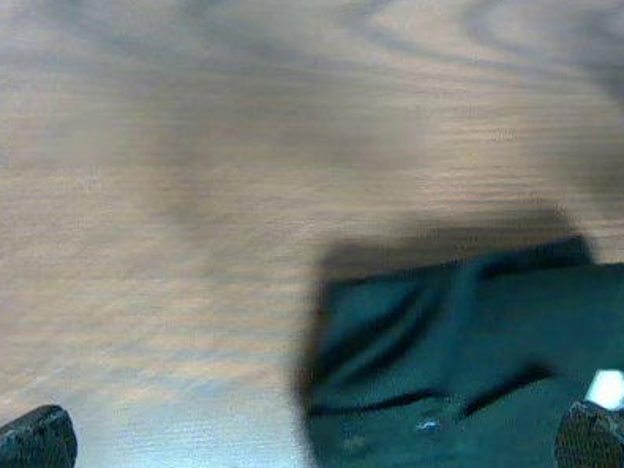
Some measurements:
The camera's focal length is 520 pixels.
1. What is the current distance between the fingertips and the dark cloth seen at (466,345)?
9.6 in
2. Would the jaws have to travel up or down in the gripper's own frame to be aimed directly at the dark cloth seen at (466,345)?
down
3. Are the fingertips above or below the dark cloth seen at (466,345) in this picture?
below
